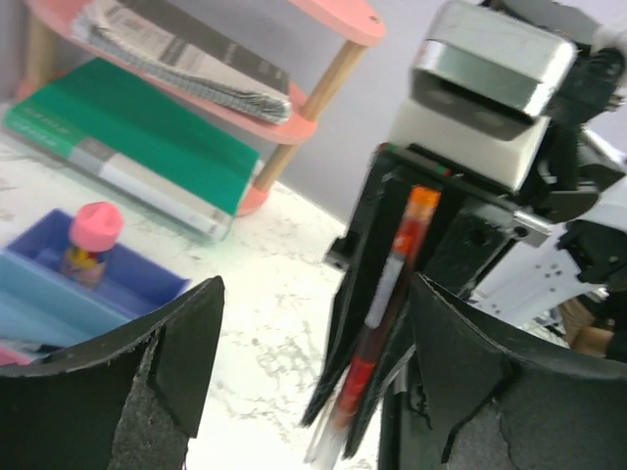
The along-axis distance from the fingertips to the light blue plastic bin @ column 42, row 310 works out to 0.120 metres.
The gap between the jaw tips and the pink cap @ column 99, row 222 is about 0.305 metres.
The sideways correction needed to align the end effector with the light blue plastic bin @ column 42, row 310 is 0.299 metres to the left.
